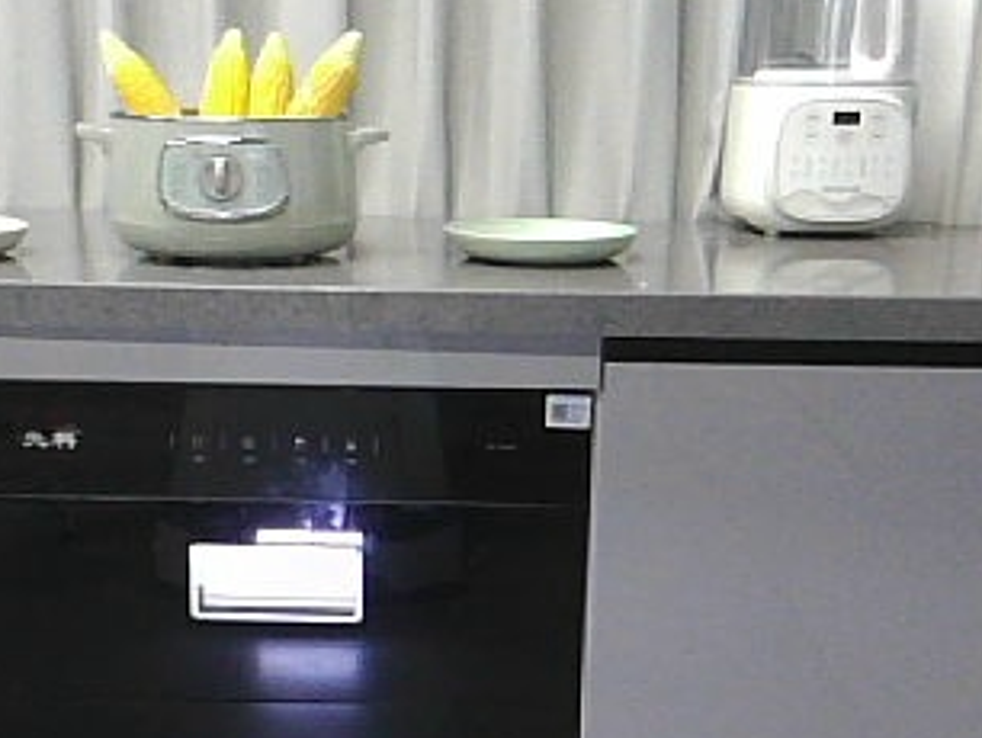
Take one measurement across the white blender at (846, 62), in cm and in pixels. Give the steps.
Real size ≈ 21.0 cm
Edge pixels: (739, 58), (912, 66)
Apparent size = √((912 - 739)² + (66 - 58)²) = 173 px
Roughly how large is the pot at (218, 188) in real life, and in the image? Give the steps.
Real size ≈ 23.5 cm
Edge pixels: (108, 185), (355, 192)
Apparent size = √((355 - 108)² + (192 - 185)²) = 247 px
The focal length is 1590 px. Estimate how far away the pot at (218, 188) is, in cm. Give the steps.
Distance from the camera = focal length × real size / apparent size = 1590 × 23.5 / 247 = 151.3 cm
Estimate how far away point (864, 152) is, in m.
1.755
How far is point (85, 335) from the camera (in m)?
1.423
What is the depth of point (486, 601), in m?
1.502
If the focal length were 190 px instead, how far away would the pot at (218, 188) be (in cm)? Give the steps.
Distance from the camera = focal length × real size / apparent size = 190 × 23.5 / 247 = 18.1 cm
